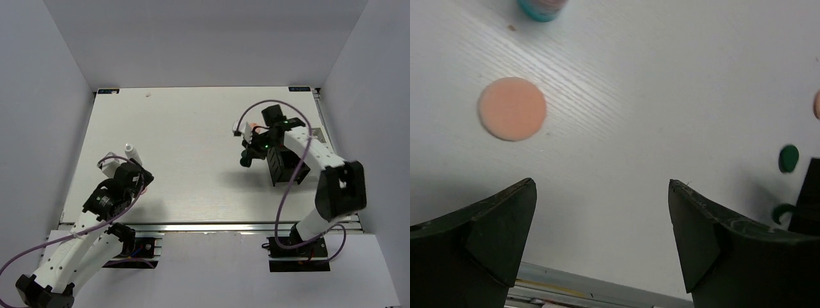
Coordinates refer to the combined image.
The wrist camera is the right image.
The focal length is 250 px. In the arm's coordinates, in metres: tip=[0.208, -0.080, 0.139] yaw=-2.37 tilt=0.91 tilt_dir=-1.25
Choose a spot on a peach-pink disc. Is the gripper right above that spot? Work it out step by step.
Peach-pink disc: pixel (512, 108)
Spot straight below the gripper: (545, 162)
Error right in the image ~ -0.033 m
Error up in the image ~ 0.053 m
Image right, in the arm's axes = (cos(yaw), sin(yaw)) = (cos(-2.37), sin(-2.37)) = (-0.717, -0.697)
Image up, in the arm's axes = (-sin(yaw), cos(yaw)) = (0.697, -0.717)
Move = error right * image right + error up * image up = -0.033 * (-0.717, -0.697) + 0.053 * (0.697, -0.717) = (0.061, -0.015) m
New position = tip + move = (0.208, -0.080) + (0.061, -0.015) = (0.269, -0.095) m
Distance to move = sqrt(0.061**2 + (-0.015)**2) = 0.063 m
Lined up (within 0.02 m)? 0.063 >= 0.02, so no
